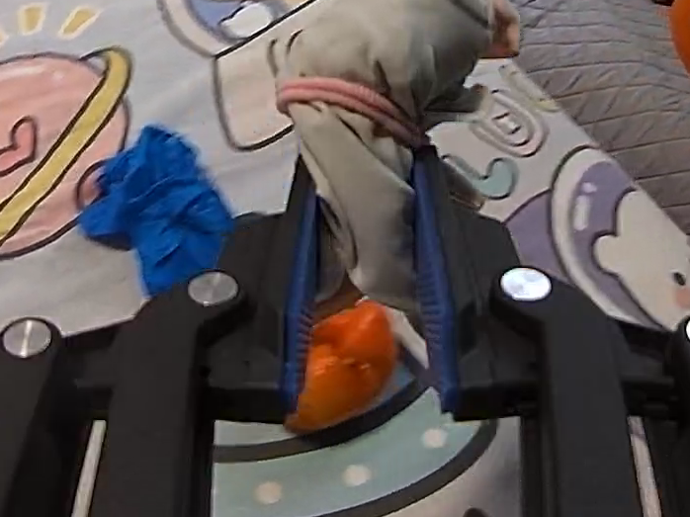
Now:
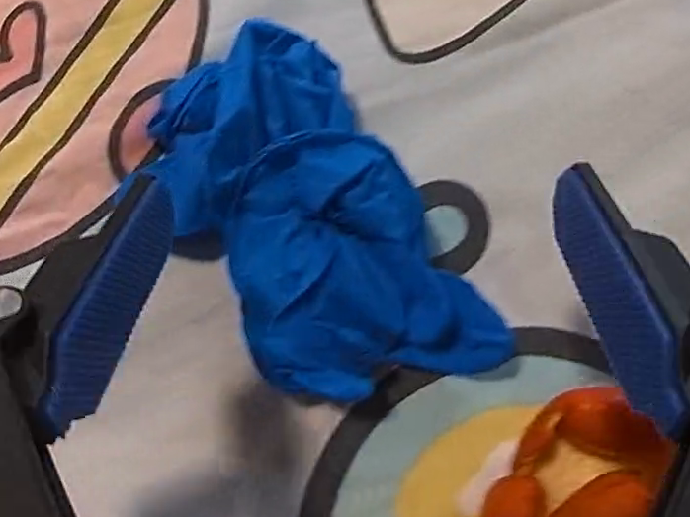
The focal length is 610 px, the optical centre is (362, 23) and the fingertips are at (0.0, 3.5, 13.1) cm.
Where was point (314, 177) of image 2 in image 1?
[175, 200]
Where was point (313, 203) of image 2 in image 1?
[174, 213]
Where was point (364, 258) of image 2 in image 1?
[201, 241]
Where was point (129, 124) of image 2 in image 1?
[86, 181]
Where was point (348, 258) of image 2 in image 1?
[192, 240]
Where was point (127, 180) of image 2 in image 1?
[84, 210]
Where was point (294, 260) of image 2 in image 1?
[164, 242]
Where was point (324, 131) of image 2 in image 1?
[181, 177]
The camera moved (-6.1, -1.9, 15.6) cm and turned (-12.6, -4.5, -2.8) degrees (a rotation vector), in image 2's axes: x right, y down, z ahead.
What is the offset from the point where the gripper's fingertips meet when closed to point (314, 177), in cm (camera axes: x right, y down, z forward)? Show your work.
In image 1: (175, 200)
Lens distortion: too large to triangulate
Depth ≈ 14.9 cm
Right of the camera = (x − centre x) × depth ÷ focal length = (314 − 362) × 14.9 ÷ 610 = -1.2 cm
Down from the camera = (y − centre y) × depth ÷ focal length = (177 − 23) × 14.9 ÷ 610 = 3.8 cm
From the fingertips = (right, down, depth) − fingertips = (-1.2, 3.8, 14.9) − (0.0, 3.5, 13.1) = (-1.2, 0.3, 1.8) cm
Between the fingers? no
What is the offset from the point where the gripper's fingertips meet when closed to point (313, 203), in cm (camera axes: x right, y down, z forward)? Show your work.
In image 1: (174, 213)
Lens distortion: too large to triangulate
Depth ≈ 14.7 cm
Right of the camera ≈ -1.2 cm
Down from the camera ≈ 4.5 cm
From the fingertips = (right, down, depth) − fingertips = (-1.2, 4.5, 14.7) − (0.0, 3.5, 13.1) = (-1.2, 1.0, 1.6) cm
Between the fingers? maybe
